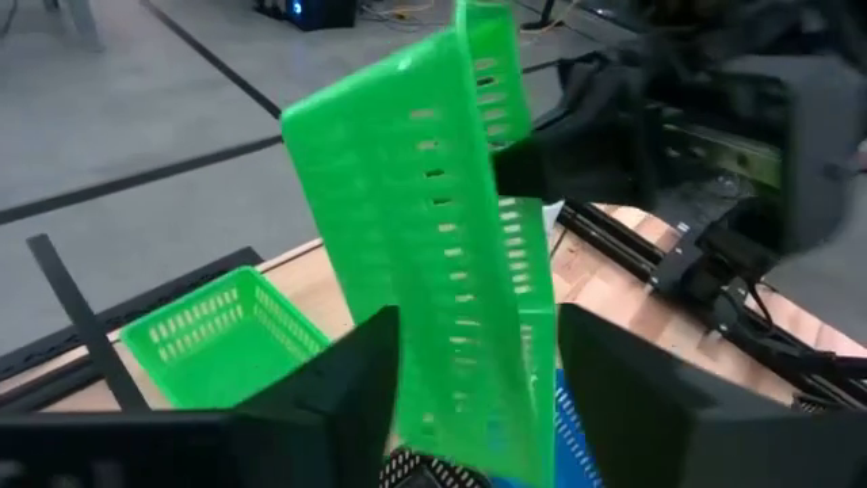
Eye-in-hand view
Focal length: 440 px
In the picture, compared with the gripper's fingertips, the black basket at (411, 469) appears lower.
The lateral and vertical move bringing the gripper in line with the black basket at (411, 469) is 35 millimetres left and 270 millimetres down.
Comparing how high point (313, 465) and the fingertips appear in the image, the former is lower.
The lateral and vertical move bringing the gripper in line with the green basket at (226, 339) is 203 millimetres left and 157 millimetres down.
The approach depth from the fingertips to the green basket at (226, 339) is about 248 millimetres.
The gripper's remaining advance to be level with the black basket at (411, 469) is 210 millimetres.
